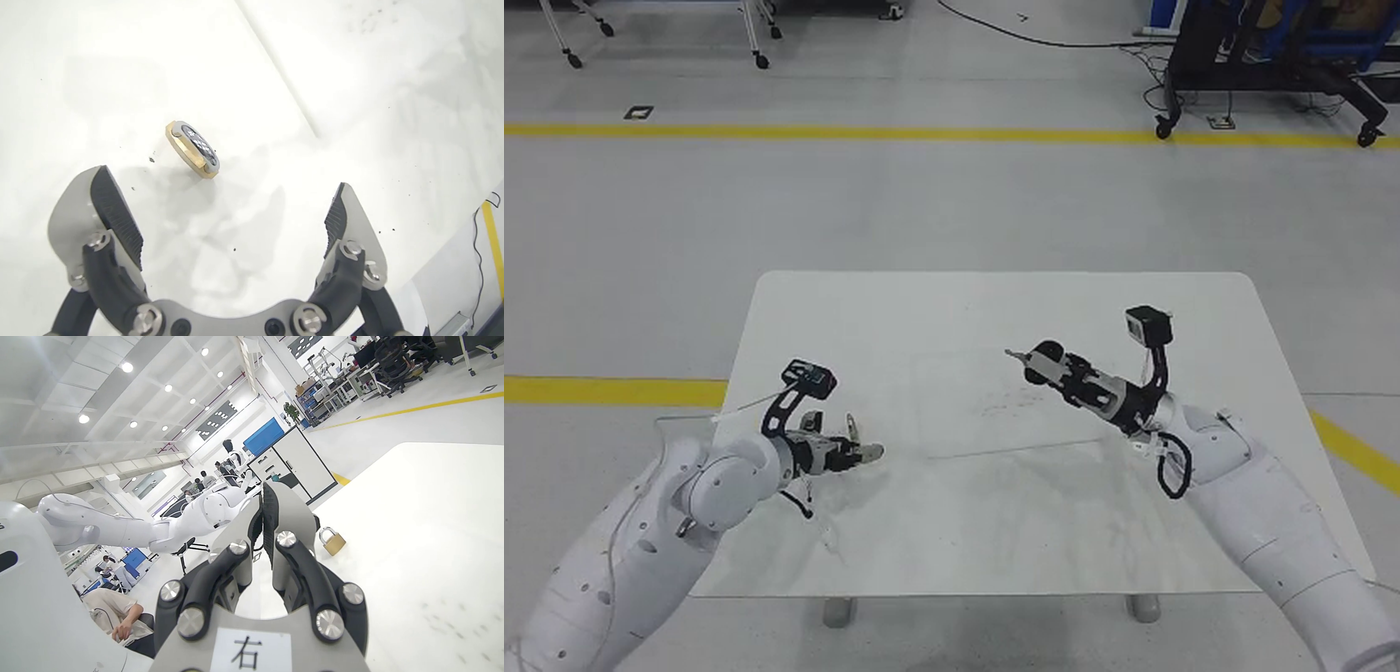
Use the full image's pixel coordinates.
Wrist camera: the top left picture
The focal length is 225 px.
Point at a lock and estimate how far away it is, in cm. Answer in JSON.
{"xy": [192, 151], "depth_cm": 14.9}
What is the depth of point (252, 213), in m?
0.194
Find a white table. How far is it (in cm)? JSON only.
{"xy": [82, 21], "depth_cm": 15.4}
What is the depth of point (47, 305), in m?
0.152
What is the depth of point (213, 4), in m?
0.180
